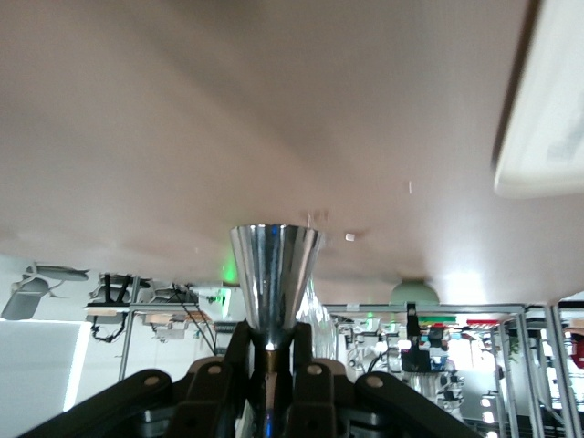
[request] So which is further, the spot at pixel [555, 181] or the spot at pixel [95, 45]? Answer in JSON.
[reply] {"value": "spot at pixel [555, 181]"}
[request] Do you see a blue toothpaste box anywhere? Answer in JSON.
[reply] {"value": false}
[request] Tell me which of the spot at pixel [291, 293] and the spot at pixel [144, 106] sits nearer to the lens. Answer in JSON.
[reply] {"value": "spot at pixel [291, 293]"}
